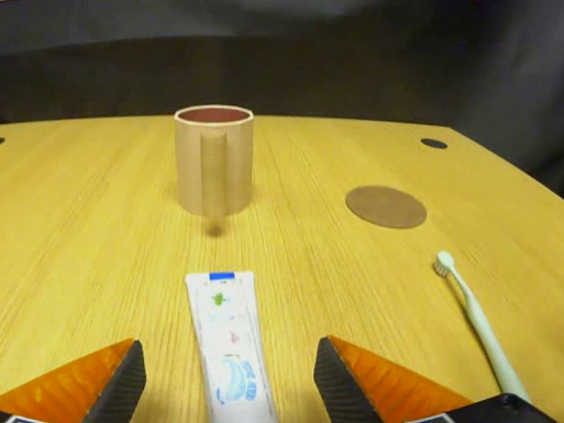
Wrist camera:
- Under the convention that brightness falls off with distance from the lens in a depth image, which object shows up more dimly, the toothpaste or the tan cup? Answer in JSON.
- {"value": "the tan cup"}
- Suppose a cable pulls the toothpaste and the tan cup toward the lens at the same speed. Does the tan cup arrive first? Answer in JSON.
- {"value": "no"}
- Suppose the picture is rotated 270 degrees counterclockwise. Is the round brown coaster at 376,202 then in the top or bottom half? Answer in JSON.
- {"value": "bottom"}
